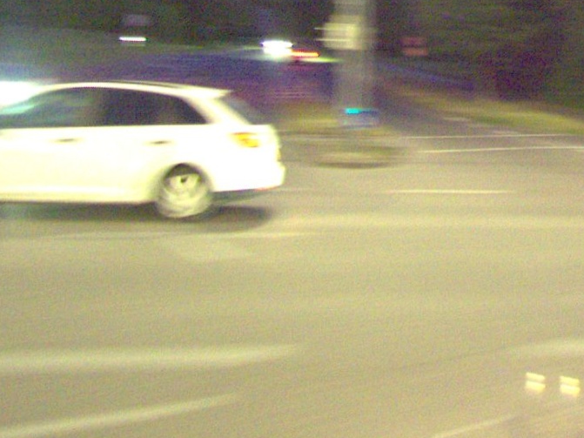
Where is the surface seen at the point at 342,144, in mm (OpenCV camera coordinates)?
(1149, -1582, 19450)

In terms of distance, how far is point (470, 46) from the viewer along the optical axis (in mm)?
35386

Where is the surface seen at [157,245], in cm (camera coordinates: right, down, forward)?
(-113, 21, 808)

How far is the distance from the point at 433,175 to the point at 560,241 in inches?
248

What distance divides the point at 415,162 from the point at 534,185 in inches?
169

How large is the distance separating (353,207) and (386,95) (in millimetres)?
37330

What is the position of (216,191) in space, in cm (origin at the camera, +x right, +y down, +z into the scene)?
(-74, -29, 927)

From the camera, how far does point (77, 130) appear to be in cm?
929

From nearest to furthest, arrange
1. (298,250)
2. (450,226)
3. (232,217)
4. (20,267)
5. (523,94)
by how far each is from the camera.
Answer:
1. (20,267)
2. (298,250)
3. (450,226)
4. (232,217)
5. (523,94)

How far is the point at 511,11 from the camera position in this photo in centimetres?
3562

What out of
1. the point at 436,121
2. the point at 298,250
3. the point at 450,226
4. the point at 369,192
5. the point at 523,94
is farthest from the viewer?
the point at 523,94

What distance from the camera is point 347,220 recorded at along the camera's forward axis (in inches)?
371

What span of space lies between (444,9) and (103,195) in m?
29.5

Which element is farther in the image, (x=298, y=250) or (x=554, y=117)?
(x=554, y=117)

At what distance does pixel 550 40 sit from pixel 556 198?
106 feet

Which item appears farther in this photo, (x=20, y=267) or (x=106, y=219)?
(x=106, y=219)

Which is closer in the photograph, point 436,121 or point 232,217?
point 232,217

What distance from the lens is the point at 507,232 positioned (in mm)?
8618

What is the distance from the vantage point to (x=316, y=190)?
1217 centimetres

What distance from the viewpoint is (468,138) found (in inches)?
947

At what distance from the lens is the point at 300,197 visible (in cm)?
1140

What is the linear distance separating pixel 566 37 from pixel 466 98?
6434 millimetres

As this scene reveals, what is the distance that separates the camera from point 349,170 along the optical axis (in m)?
15.2
